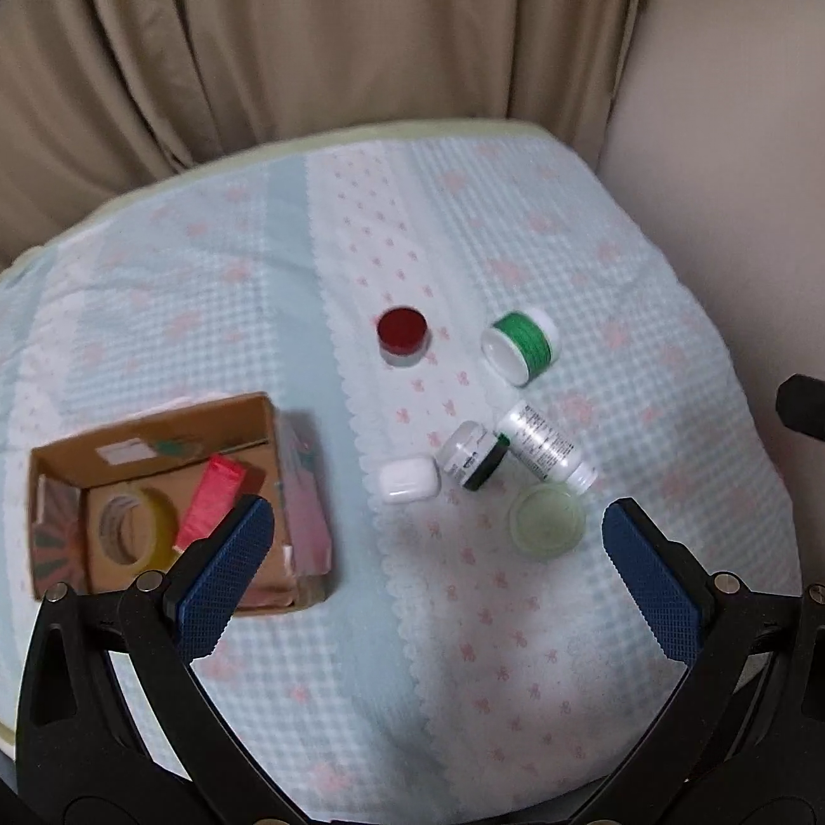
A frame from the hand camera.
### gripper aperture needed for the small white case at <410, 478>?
3.9cm.

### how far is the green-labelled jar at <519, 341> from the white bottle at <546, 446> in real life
9.7cm.

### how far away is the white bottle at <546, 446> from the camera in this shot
32.5cm.

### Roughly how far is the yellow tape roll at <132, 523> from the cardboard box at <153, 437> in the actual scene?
11.1cm.

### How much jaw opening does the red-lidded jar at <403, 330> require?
5.2cm.

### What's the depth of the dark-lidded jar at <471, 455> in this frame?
32.1cm.

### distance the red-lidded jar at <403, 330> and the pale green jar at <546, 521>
22.2cm.

